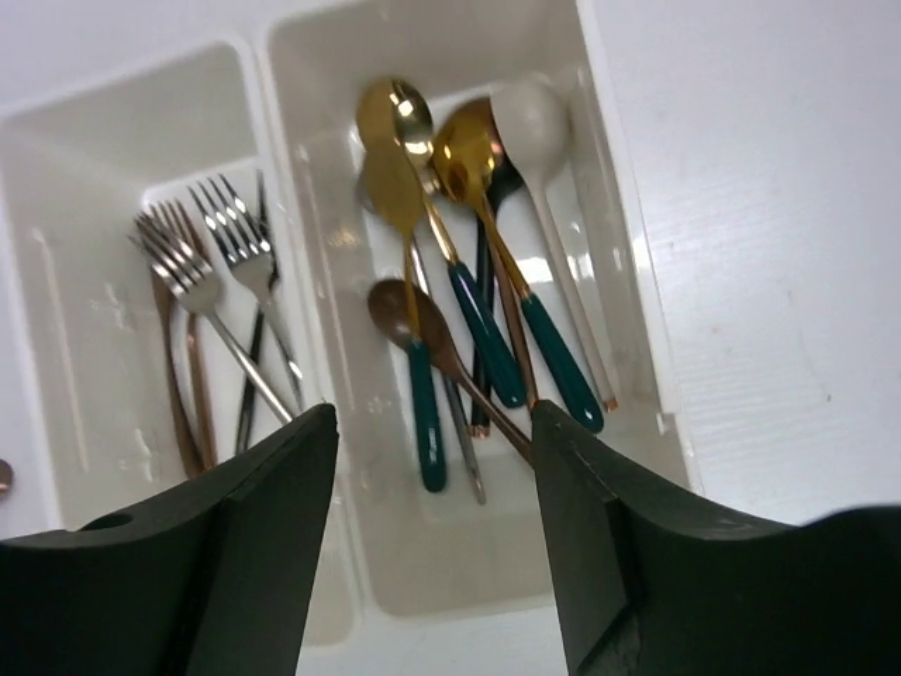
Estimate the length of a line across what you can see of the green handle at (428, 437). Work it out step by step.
Real size ≈ 8.3 cm
Edge pixels: (416, 341), (436, 492)
Size in the image = sqrt((436 - 416)^2 + (492 - 341)^2) = 152 px
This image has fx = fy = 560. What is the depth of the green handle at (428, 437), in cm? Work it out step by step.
Distance from the camera = focal length * real size / size in the image = 560 * 8.3 / 152 = 30.6 cm
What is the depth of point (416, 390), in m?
0.300
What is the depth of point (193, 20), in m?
0.344
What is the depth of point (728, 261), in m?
0.294
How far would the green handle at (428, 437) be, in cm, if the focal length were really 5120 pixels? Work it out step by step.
Distance from the camera = focal length * real size / size in the image = 5120 * 8.3 / 152 = 279.6 cm
